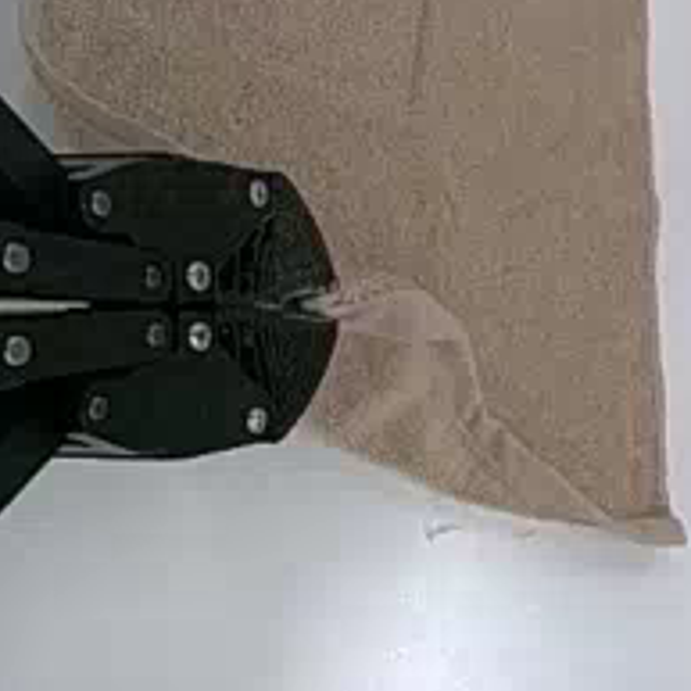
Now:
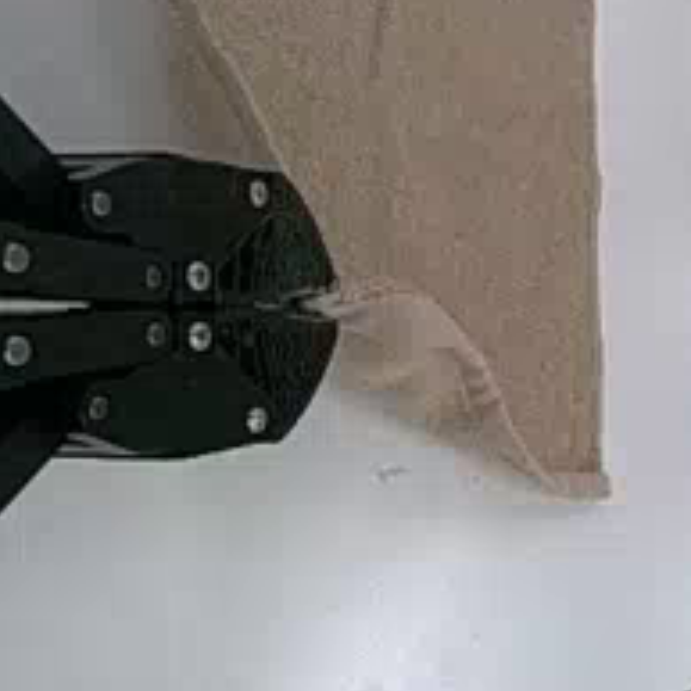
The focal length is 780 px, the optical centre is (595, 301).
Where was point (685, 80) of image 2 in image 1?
out of view
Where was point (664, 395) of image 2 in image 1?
out of view
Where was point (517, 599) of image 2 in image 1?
[577, 659]
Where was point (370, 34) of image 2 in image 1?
[411, 51]
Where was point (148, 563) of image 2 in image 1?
[174, 636]
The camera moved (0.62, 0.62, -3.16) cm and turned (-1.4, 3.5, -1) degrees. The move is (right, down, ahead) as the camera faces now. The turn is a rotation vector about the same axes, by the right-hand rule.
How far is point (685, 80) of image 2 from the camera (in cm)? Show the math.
Same point in image 1: out of view, so can't triangulate
Estimated depth ≈ 63.3 cm
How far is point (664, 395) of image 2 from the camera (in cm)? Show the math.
Same point in image 1: out of view, so can't triangulate
Estimated depth ≈ 53.9 cm
